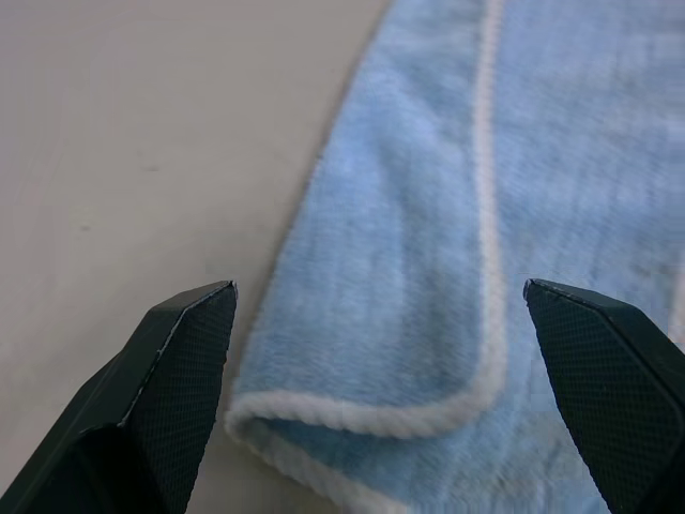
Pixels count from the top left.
What distance separates the spot at pixel 309,176 from the camera?
17.9 cm
How far apart, point to point, are the spot at pixel 489,114 and the spot at pixel 661,63?
8.8 cm
Which one is more distant from the lens: the spot at pixel 551,320 or the spot at pixel 279,384?
the spot at pixel 279,384
